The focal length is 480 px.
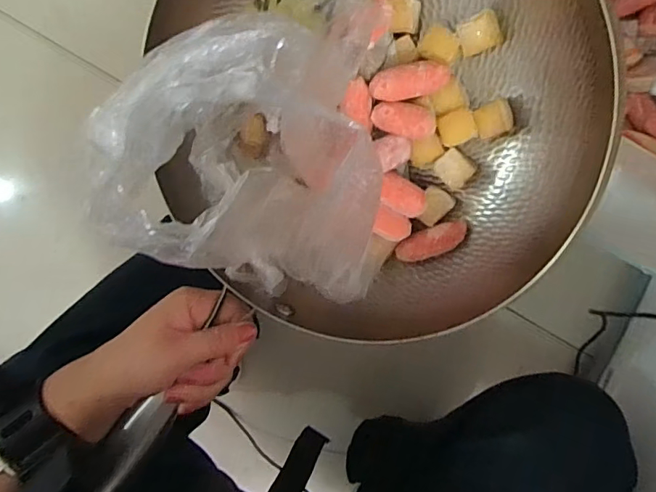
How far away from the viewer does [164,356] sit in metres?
0.294

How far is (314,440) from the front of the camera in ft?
1.827

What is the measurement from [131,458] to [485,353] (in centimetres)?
59.7

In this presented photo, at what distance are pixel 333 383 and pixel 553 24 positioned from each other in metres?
0.643

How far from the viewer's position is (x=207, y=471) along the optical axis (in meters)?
0.548

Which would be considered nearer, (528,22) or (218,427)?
(528,22)

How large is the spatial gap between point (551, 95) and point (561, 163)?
4.1 centimetres

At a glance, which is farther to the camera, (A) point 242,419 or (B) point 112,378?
(A) point 242,419

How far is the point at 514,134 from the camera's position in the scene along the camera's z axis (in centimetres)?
31.2

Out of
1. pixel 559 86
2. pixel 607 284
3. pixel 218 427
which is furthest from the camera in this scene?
pixel 218 427

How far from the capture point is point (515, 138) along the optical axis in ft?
1.024

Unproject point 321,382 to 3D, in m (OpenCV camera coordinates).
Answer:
(-0.011, 0.226, 0.797)

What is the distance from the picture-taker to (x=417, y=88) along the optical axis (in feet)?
0.937

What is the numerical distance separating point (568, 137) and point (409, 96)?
3.78 inches

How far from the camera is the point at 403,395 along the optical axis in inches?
31.40

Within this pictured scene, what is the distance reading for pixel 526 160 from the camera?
0.307m

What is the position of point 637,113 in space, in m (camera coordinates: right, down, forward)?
(0.256, -0.109, 0.399)

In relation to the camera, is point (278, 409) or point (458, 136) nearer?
point (458, 136)

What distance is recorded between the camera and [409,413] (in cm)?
79.6

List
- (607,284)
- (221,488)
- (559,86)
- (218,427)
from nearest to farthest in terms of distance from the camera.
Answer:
1. (559,86)
2. (221,488)
3. (607,284)
4. (218,427)

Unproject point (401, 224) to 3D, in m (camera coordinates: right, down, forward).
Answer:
(0.048, -0.014, 0.318)

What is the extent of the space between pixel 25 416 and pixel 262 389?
508mm

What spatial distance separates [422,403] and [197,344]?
0.584 m
